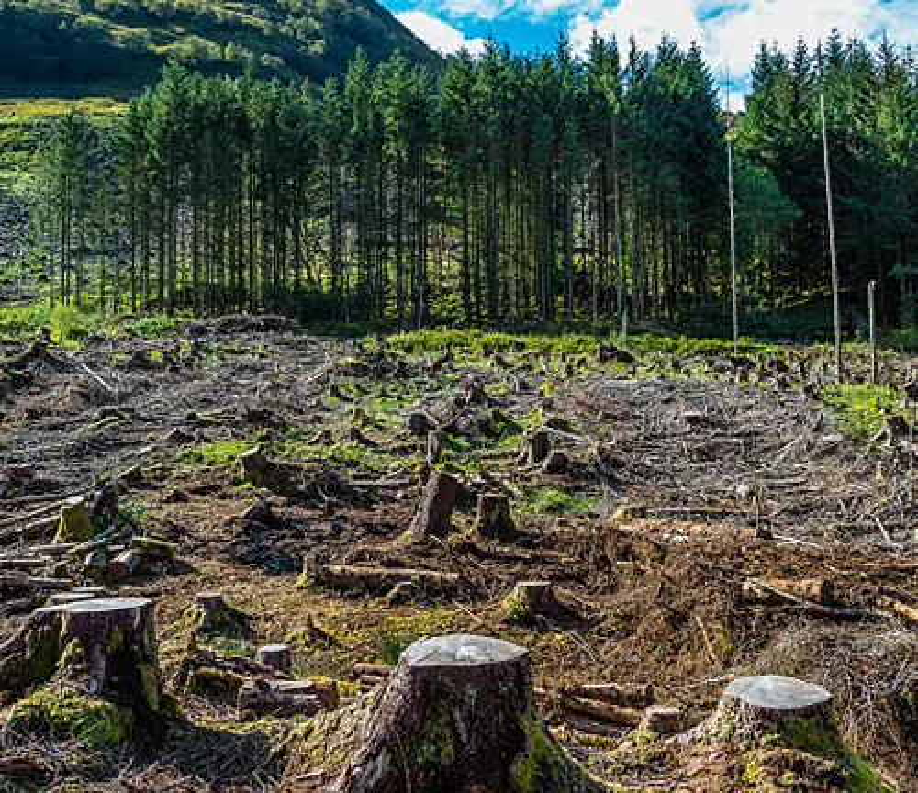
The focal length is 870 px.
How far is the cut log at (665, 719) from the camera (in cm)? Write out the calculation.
Edge pixels: (641, 720), (684, 723)
Real span ~ 20.4 cm
Span in pixels = sqrt((684 - 641)**2 + (723 - 720)**2) = 43 px
Distance = focal length * real span / span in pixels = 870 * 20.4 / 43 = 412.7 cm
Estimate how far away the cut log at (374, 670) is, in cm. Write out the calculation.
Edge pixels: (351, 669), (391, 670)
Real span ~ 25.4 cm
Span in pixels = sqrt((391 - 351)**2 + (670 - 669)**2) = 40 px
Distance = focal length * real span / span in pixels = 870 * 25.4 / 40 = 552.5 cm
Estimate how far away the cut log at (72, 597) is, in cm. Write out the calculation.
Edge pixels: (45, 602), (106, 591)
Real span ~ 35.4 cm
Span in pixels = sqrt((106 - 45)**2 + (602 - 591)**2) = 62 px
Distance = focal length * real span / span in pixels = 870 * 35.4 / 62 = 496.7 cm
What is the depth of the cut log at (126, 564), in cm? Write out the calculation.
Edge pixels: (124, 549), (124, 579)
Real span ~ 26.4 cm
Span in pixels = 579 - 549 = 30 px
Distance = focal length * real span / span in pixels = 870 * 26.4 / 30 = 765.6 cm
